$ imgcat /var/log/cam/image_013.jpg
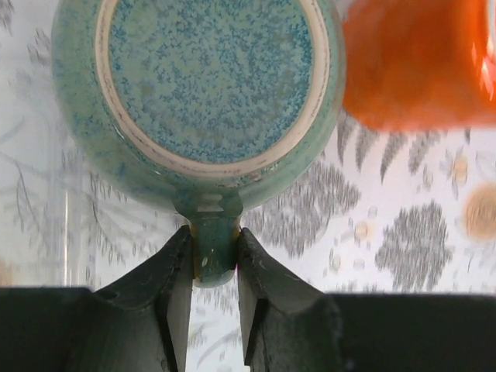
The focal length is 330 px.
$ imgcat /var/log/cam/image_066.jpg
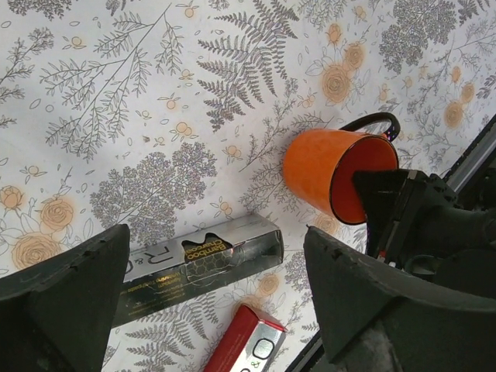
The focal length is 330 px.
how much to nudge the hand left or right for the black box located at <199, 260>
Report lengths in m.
0.016 m left
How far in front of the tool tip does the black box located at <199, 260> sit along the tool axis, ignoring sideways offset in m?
0.068 m
